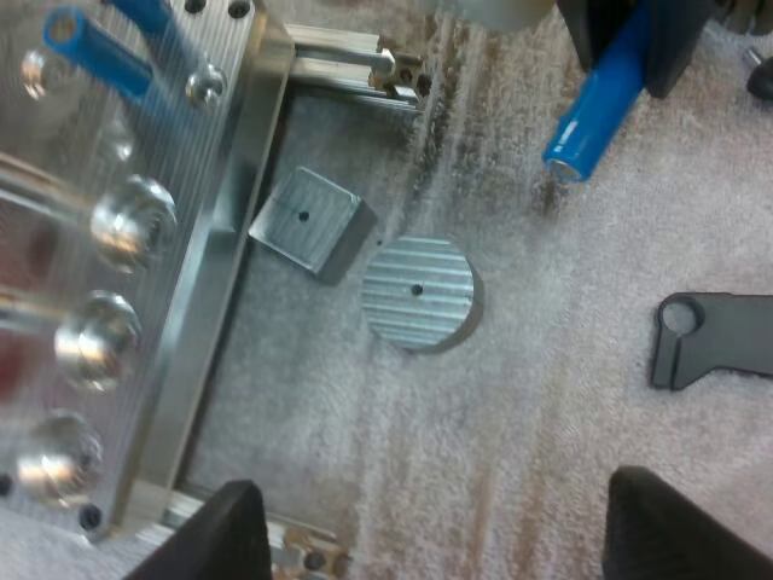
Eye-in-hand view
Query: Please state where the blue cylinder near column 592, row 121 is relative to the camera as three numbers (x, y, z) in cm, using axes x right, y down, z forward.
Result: (6.3, -6.0, 24.4)
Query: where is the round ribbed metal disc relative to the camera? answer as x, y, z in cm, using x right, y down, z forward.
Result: (0.9, -0.5, 30.8)
